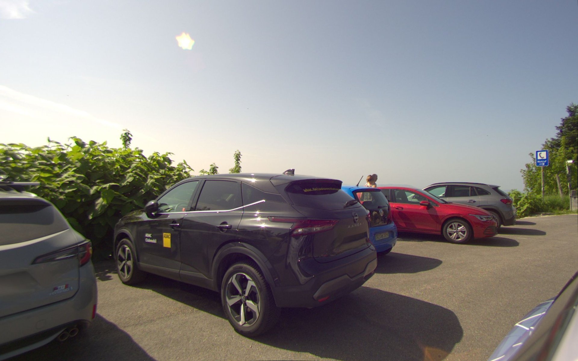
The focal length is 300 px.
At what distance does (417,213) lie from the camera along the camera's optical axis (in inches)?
320

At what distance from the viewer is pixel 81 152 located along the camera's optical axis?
20.5ft

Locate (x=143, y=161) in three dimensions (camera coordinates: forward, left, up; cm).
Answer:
(709, 337, 34)

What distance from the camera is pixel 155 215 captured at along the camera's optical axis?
4.19 m

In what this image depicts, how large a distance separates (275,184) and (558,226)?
1215 centimetres

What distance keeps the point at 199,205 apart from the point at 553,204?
22.5m

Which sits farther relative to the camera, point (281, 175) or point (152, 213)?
point (152, 213)

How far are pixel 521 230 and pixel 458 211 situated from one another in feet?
13.1

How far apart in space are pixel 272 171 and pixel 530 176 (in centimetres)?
2492

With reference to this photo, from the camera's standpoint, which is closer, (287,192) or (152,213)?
(287,192)

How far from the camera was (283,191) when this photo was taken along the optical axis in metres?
3.01

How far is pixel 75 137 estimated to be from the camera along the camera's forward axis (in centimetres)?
657

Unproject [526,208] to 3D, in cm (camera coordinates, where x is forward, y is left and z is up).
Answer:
(1615, -1302, -166)

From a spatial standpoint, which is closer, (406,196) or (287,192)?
(287,192)

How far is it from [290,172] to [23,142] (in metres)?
6.75

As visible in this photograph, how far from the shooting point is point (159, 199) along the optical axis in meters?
4.35

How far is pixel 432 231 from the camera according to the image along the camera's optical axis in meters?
7.94

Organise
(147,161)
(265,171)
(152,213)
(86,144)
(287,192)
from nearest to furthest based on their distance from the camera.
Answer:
1. (287,192)
2. (265,171)
3. (152,213)
4. (86,144)
5. (147,161)

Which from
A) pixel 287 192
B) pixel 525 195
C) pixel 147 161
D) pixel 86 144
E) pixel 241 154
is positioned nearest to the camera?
pixel 287 192

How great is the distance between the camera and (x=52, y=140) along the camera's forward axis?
6936 millimetres

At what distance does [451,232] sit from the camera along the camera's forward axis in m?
7.64

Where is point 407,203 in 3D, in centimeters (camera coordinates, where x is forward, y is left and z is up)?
(835, -342, -71)

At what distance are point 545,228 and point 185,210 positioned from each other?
11.6m
